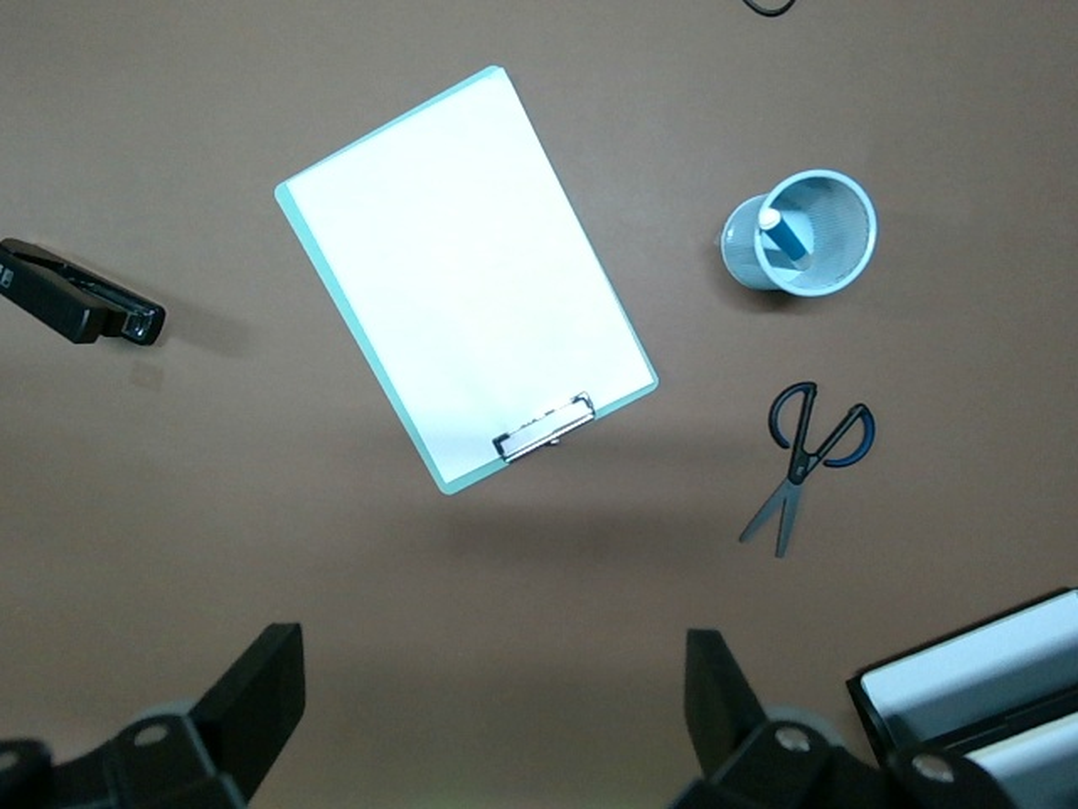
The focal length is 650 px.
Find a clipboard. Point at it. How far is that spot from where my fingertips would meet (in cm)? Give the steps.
Where the fingertips would meet: at (500, 644), depth: about 16.4 cm
Clipboard: at (440, 231), depth: about 56.5 cm
Ahead = object depth - fingertip depth = 56.5 - 16.4 = 40.1 cm
Right of the fingertips: about -7.8 cm
Down from the fingertips: about -21.2 cm
Distance = sqrt(ahead^2 + right^2 + down^2) = sqrt(40.1^2 + (-7.8)^2 + (-21.2)^2) = 46.0 cm
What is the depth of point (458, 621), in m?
0.617
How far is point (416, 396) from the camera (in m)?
0.585
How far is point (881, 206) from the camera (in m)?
0.561
